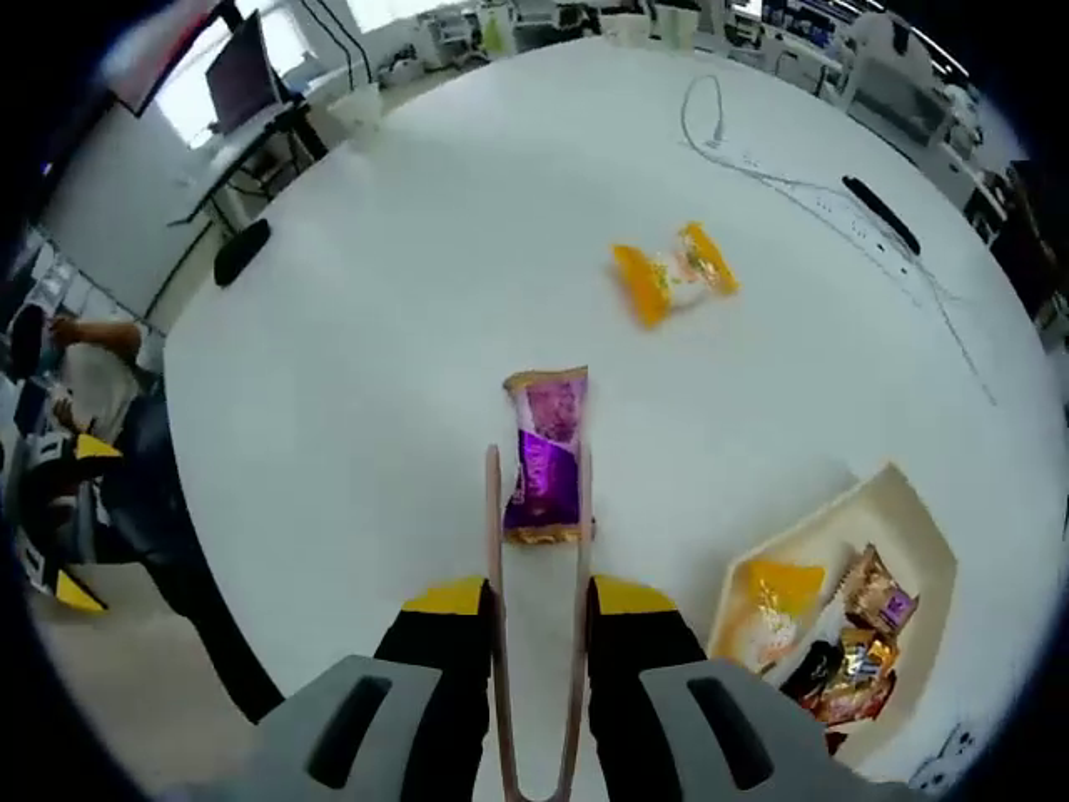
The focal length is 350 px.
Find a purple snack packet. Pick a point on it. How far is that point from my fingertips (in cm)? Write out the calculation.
Where the fingertips would meet: at (568, 557), depth: about 12.8 cm
Purple snack packet: at (547, 396), depth: about 17.3 cm
Forward = object depth - fingertip depth = 17.3 - 12.8 = 4.5 cm
Right of the fingertips: about -0.8 cm
Down from the fingertips: about -6.3 cm
Straight-line distance = sqrt(forward^2 + right^2 + down^2) = sqrt(4.5^2 + (-0.8)^2 + (-6.3)^2) = 7.8 cm
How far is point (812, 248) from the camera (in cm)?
19.4
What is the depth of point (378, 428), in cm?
19.0
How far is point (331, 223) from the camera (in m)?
0.28
